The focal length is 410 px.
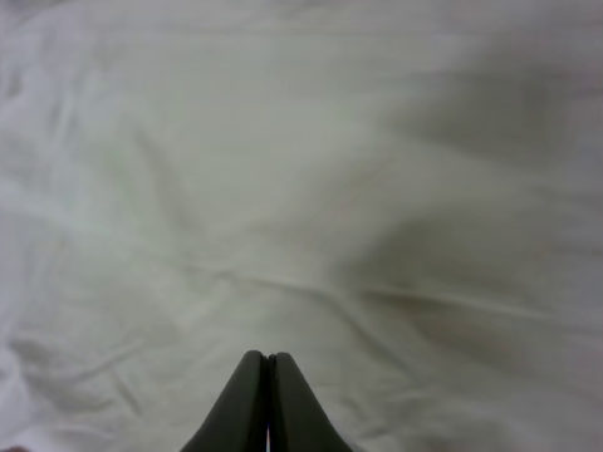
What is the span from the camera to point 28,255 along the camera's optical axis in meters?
0.257

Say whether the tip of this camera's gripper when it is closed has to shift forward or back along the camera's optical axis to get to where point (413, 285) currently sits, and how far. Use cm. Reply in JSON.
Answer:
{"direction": "forward", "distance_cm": 9.6}

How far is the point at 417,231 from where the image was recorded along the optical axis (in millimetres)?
187

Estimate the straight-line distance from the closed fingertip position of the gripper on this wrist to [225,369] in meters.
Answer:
0.144

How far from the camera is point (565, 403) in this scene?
0.593ft

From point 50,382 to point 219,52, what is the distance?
24.7 cm

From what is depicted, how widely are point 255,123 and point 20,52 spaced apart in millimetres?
164

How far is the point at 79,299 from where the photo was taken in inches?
9.83

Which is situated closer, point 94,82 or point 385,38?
point 385,38

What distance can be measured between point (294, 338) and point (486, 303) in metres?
0.092

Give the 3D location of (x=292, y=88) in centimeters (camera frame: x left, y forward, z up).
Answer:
(0.5, 19.3, 6.5)

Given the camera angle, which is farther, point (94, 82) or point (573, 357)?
point (94, 82)

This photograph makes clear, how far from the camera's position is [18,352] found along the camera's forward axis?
27.4 cm

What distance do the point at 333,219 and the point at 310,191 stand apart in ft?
0.056

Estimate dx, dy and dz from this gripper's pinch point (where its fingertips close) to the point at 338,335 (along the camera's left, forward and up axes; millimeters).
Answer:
(-26, 110, -20)

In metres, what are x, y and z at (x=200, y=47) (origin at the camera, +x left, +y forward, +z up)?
(0.051, 0.202, 0.091)

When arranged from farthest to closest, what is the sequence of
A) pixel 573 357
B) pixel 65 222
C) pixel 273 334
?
pixel 65 222 → pixel 273 334 → pixel 573 357

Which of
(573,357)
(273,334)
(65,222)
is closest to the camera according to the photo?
(573,357)

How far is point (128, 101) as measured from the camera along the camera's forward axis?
0.218m

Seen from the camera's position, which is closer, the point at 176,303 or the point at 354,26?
the point at 354,26

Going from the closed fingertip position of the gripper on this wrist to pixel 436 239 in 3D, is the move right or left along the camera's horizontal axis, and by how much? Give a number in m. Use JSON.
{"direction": "right", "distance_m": 0.067}

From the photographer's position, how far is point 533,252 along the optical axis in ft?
0.576

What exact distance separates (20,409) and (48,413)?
2.8 centimetres

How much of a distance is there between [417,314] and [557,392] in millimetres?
63

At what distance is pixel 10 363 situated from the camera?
0.910 feet

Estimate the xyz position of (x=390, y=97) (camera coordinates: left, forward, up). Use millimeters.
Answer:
(-38, 181, 56)

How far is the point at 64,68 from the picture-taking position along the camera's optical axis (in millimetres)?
227
